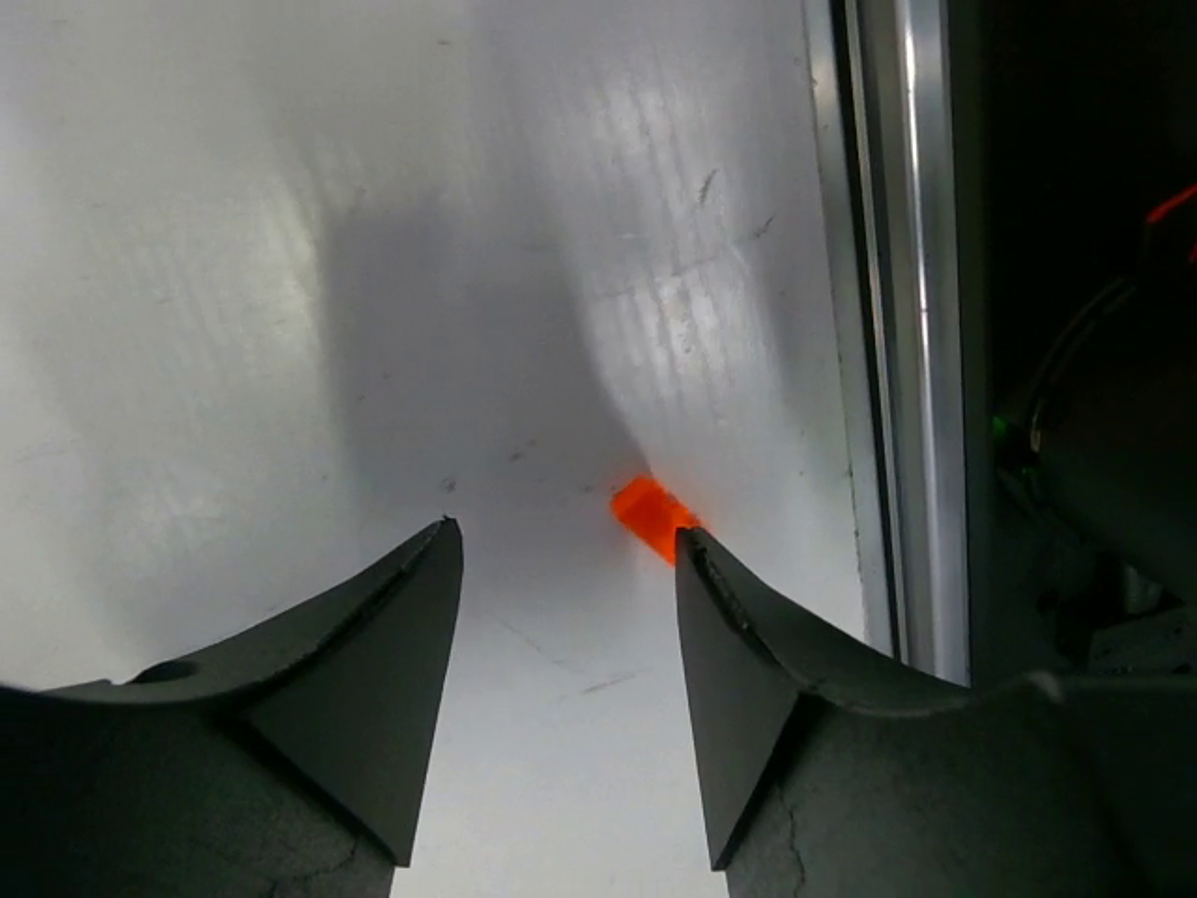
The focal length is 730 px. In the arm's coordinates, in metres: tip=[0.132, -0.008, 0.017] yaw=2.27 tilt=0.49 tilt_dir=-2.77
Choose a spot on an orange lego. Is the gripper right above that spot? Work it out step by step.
Orange lego: at (649, 513)
Spot straight below the gripper: (558, 502)
Error right in the picture: about 0.021 m
Error up in the picture: about -0.003 m
Picture right, in the arm's axes = (cos(yaw), sin(yaw)) = (cos(2.27), sin(2.27)) = (-0.644, 0.765)
Picture up, in the arm's axes = (-sin(yaw), cos(yaw)) = (-0.765, -0.644)
Move = error right * picture right + error up * picture up = 0.021 * (-0.644, 0.765) + (-0.003) * (-0.765, -0.644) = (-0.011, 0.018) m
Goal = tip + move = (0.132, -0.008) + (-0.011, 0.018) = (0.121, 0.010) m
Length of the move = sqrt((-0.011)^2 + 0.018^2) = 0.021 m
Lined up (within 0.02 m)? 0.021 >= 0.02, so no
